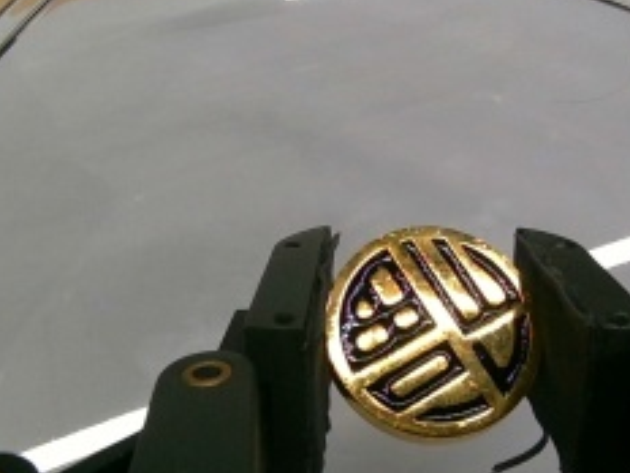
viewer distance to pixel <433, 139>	19.5 cm
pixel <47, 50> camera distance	21.1 cm
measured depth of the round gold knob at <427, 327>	8.8 cm
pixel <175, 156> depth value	19.1 cm
